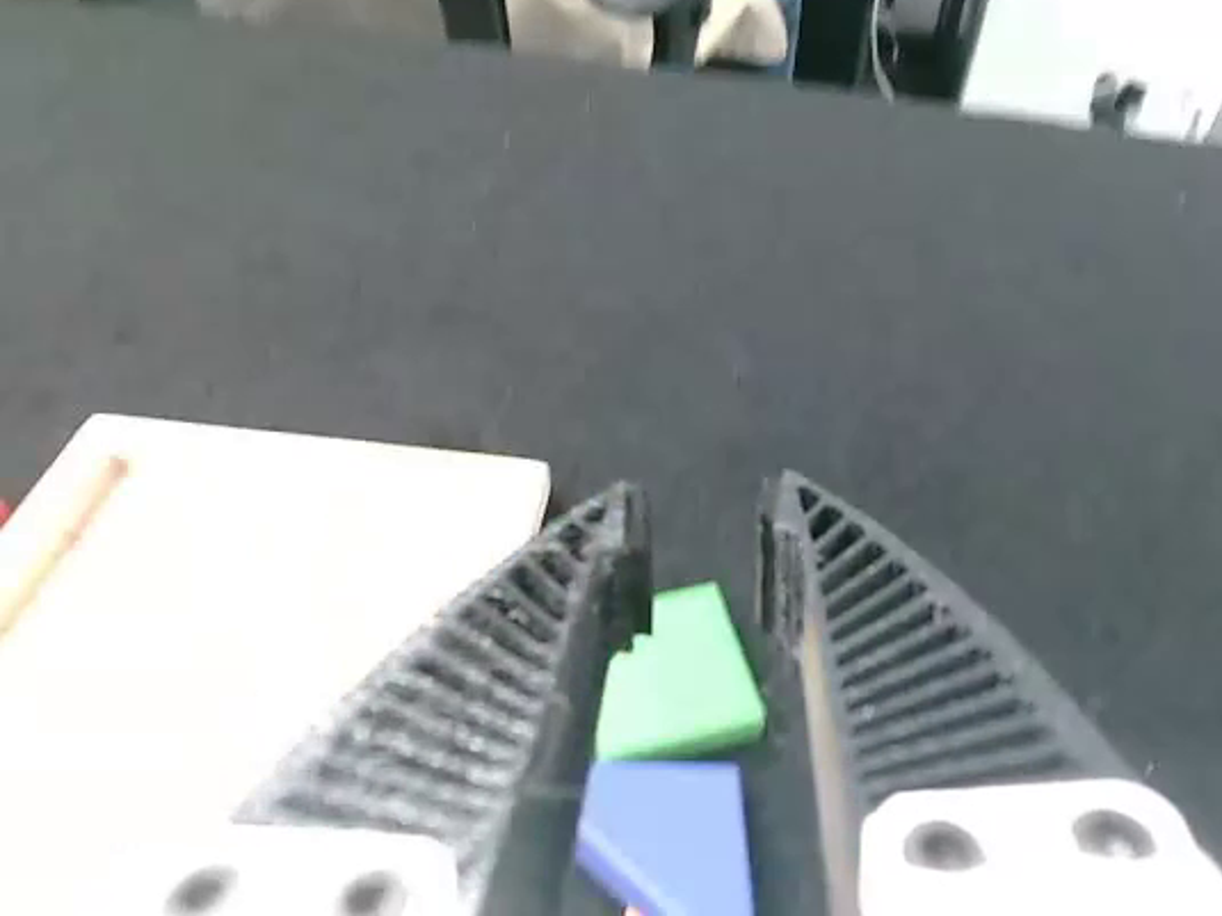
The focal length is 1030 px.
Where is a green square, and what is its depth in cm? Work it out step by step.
Location: (679, 677)
Edges: (681, 588), (681, 757)
Size in pixels = 757 - 588 = 169 px
True size ≈ 3.6 cm
Depth = focal length * true size / size in pixels = 1030 * 3.6 / 169 = 21.9 cm
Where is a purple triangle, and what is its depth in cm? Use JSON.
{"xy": [668, 837], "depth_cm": 19.0}
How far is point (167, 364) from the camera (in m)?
0.286
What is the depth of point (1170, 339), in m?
0.321
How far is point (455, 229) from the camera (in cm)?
33.6
